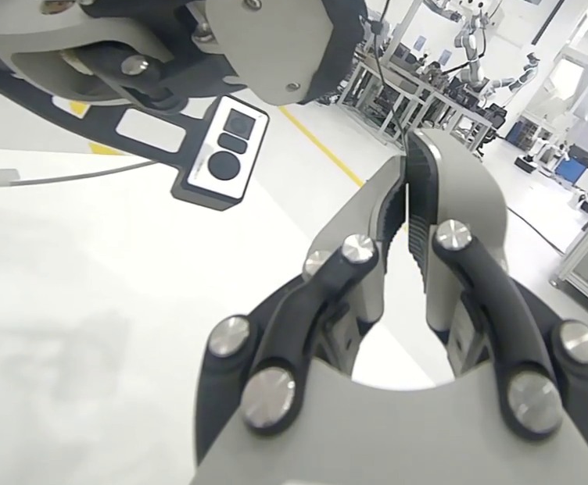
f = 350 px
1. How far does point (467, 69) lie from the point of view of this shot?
It's 3.117 m away.
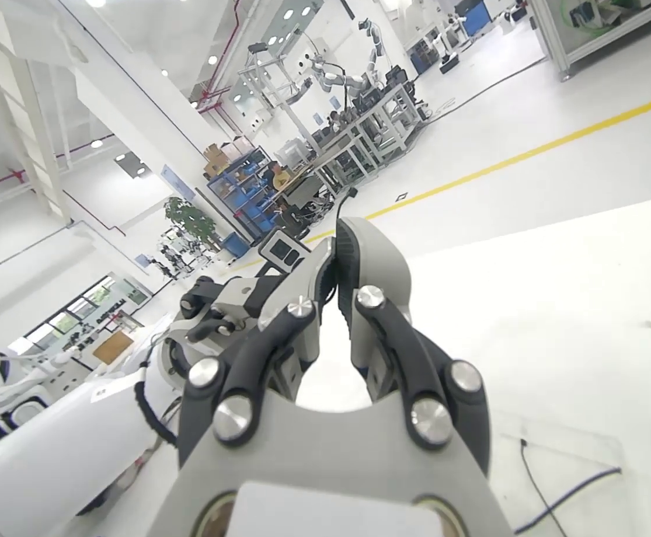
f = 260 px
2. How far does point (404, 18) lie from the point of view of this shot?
It's 4.681 m away.
